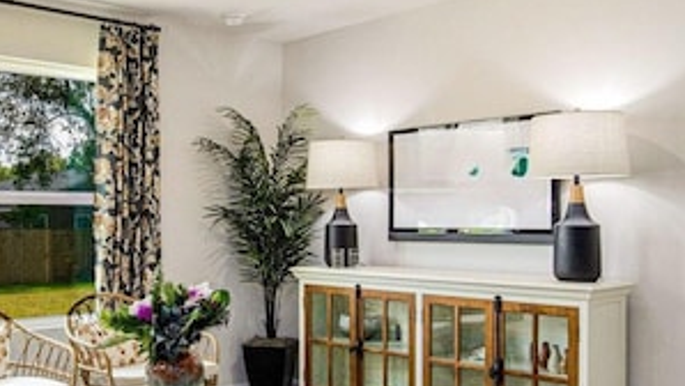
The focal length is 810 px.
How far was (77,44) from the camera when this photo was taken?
15.5 ft

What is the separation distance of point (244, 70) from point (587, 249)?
270cm

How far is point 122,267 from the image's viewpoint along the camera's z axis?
4.74 metres

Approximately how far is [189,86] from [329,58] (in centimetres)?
97

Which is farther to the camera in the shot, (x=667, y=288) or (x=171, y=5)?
(x=171, y=5)

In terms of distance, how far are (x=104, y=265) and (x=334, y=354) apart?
4.83 ft

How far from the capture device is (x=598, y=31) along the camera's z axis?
169 inches

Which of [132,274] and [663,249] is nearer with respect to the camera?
[663,249]

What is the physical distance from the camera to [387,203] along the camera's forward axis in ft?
17.0

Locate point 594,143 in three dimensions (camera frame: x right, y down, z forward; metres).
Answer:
(1.11, -0.21, 3.90)

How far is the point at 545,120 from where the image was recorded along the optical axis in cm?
402

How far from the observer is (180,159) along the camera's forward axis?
520cm

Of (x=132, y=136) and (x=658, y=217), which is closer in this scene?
(x=658, y=217)

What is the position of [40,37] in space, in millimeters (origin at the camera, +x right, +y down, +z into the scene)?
(-1743, -899, 4541)

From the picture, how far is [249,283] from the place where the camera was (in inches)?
220

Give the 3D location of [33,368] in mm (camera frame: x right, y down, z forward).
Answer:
(-1636, 930, 4055)

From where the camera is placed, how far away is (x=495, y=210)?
4.61 metres

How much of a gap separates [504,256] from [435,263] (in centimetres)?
48

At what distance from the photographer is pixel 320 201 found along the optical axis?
5.55 metres

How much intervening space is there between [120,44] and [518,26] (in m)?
2.25

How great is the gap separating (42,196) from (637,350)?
3.30m
